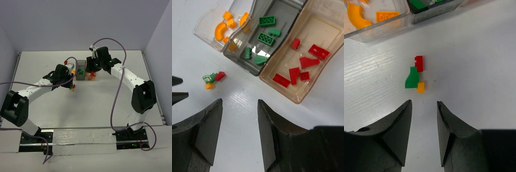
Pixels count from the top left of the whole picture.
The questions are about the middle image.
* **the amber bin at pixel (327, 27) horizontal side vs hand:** Right
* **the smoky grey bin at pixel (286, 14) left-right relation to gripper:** Right
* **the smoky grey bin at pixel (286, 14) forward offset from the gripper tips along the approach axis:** 20.8 centimetres
